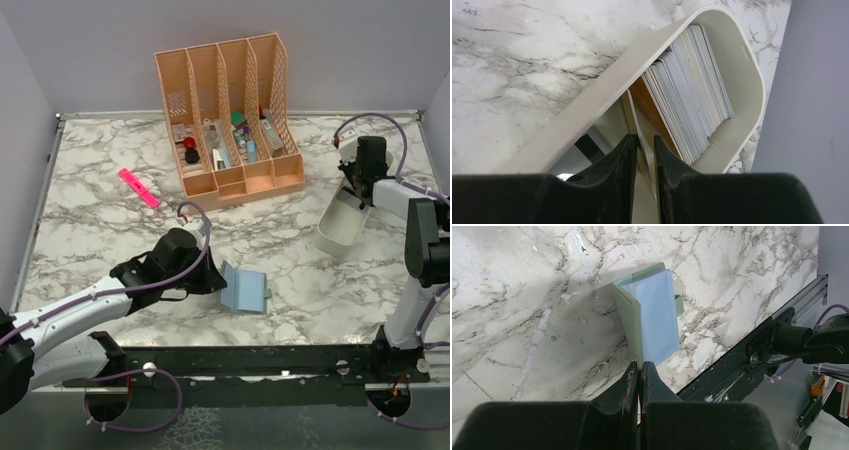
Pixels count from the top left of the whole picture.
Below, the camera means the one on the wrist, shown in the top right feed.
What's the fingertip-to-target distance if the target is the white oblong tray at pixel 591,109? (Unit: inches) 2.0 in.
